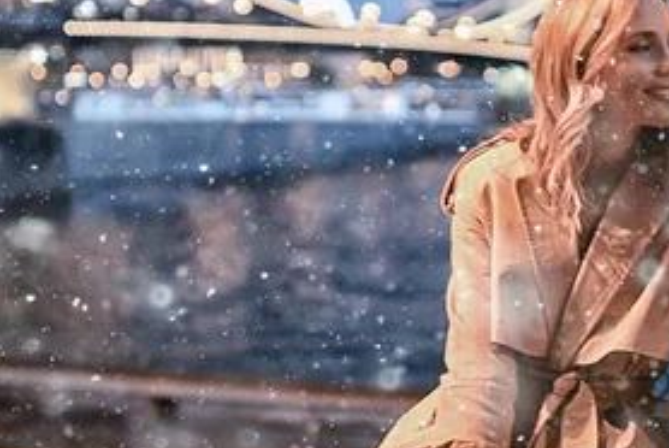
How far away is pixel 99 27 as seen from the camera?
17.2 m

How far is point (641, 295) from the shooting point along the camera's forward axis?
169cm

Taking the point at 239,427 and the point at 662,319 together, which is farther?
the point at 239,427

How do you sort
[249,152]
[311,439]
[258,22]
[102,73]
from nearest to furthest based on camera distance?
[311,439]
[258,22]
[102,73]
[249,152]

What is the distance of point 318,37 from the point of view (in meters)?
16.6

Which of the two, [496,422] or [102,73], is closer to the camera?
[496,422]

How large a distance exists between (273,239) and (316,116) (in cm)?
602

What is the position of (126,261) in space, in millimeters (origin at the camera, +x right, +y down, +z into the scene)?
(-3424, 609, 22441)

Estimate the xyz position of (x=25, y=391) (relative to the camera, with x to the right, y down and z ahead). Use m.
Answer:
(-2.11, 1.14, 9.41)

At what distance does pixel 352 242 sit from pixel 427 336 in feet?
25.0

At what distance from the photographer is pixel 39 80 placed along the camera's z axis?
88.1 feet

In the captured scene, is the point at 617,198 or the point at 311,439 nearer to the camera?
the point at 617,198

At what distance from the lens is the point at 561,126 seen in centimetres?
169

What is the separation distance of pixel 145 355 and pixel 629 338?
15298 mm

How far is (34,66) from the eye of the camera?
977 inches

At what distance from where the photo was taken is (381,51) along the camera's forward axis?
16.5m

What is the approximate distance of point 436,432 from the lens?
1.71m

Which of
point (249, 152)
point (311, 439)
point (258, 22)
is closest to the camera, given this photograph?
point (311, 439)

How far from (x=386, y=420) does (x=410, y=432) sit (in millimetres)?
5338

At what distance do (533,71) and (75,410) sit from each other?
7.51 m

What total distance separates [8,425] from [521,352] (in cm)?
771

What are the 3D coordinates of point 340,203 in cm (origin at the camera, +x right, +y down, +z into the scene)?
(14, -47, 3073)

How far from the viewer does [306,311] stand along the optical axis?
19.5m
